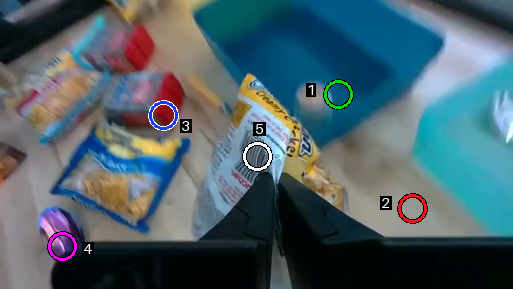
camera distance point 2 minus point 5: 13.1 cm.
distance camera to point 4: 27.7 cm.
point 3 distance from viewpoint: 32.1 cm.
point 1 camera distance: 32.4 cm.
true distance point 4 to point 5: 28.2 cm.
